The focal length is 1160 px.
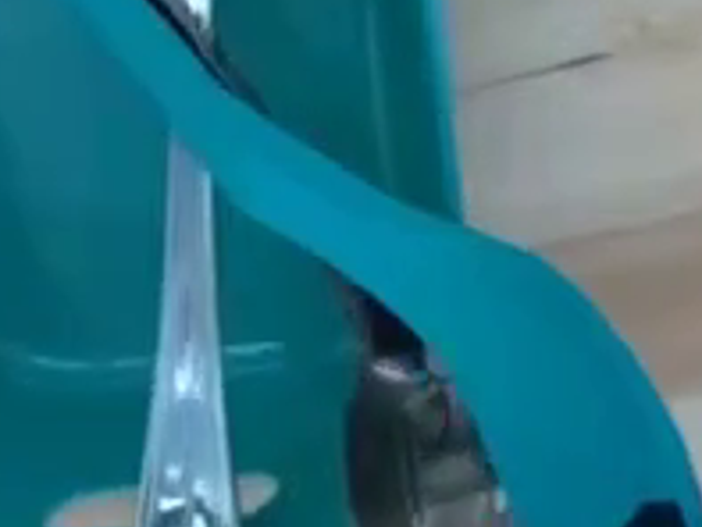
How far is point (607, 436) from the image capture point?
0.364 feet

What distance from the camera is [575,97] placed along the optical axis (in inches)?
8.11

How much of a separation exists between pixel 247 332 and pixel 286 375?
1.0cm

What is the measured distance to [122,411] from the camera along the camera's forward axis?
215mm

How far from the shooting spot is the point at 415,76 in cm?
19.4

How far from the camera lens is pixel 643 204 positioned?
0.209 meters

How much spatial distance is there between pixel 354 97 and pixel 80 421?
0.239 ft

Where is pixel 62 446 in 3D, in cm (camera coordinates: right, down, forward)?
(-4.6, 3.1, 20.4)

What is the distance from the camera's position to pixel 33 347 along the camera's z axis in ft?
0.725

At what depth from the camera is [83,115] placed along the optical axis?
0.696 feet

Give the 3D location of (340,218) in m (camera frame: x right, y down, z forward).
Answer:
(-0.001, -0.005, 0.134)

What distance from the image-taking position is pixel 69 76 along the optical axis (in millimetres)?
211

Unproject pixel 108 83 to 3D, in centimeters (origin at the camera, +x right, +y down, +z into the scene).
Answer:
(-3.9, -3.0, 21.1)

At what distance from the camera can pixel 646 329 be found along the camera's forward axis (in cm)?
21.4
